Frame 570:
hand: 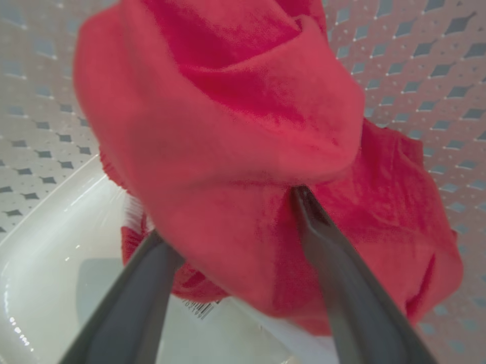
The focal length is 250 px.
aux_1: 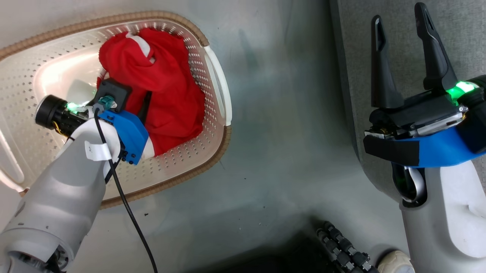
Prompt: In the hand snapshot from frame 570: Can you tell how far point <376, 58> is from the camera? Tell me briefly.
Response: Roughly 11.2 centimetres from the viewpoint.

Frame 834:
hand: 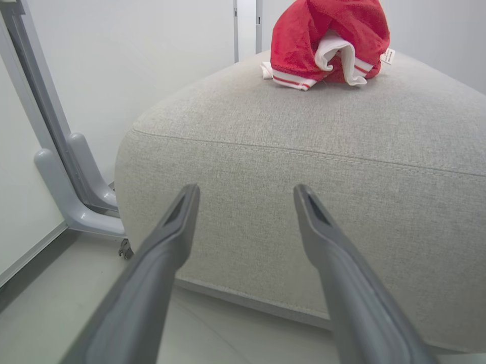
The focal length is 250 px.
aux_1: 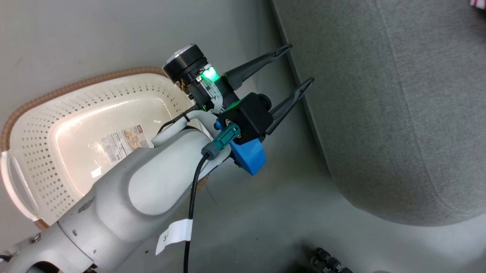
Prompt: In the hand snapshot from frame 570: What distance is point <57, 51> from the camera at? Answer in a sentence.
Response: Point <57, 51> sits about 9.5 centimetres away.

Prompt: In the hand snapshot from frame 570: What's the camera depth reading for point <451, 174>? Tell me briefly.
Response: Looks like 12.0 centimetres.

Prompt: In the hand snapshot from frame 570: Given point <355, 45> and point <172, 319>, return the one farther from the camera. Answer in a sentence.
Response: The farther one is point <172, 319>.

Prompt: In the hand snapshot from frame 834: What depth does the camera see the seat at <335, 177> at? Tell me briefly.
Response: 23.1 centimetres.

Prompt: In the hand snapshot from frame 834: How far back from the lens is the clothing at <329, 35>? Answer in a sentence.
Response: The clothing at <329, 35> sits about 29.3 centimetres away.

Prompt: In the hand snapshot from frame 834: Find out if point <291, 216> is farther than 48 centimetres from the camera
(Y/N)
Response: N.

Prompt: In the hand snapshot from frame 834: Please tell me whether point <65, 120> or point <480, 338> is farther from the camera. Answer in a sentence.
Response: That would be point <65, 120>.

